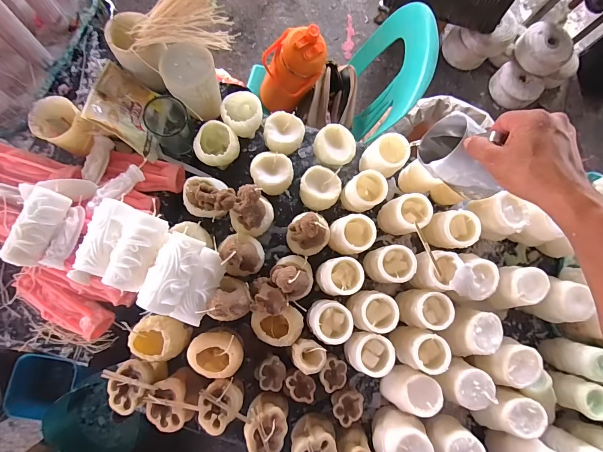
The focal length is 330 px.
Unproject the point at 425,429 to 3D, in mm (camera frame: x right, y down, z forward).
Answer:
(203, 333, 532)

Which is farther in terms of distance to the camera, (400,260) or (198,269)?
(400,260)

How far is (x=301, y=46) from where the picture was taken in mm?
738

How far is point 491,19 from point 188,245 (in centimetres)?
147.3

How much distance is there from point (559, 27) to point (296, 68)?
1297 millimetres

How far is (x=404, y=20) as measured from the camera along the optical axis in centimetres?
73.9

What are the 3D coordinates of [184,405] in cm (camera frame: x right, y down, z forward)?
(-17.1, 26.3, 47.7)

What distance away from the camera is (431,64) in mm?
656

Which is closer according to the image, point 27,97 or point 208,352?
point 208,352

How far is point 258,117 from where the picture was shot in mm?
580

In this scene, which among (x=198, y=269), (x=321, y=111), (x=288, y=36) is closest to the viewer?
(x=198, y=269)

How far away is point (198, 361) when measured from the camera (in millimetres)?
499

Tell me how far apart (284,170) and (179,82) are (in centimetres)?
22.3

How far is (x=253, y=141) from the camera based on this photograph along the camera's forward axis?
0.636 m

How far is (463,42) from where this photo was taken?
1.384 m

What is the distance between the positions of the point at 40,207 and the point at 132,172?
13.6 centimetres

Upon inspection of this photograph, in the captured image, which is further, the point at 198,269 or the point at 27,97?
the point at 27,97

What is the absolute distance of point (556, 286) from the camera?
540 mm

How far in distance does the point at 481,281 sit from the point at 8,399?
131.8 cm

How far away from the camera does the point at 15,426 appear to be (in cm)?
106.5

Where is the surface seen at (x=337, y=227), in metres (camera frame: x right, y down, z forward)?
(0.059, 0.003, 0.534)

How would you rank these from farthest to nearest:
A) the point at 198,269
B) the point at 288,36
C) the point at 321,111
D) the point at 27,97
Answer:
1. the point at 321,111
2. the point at 288,36
3. the point at 27,97
4. the point at 198,269

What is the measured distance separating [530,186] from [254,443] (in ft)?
1.613
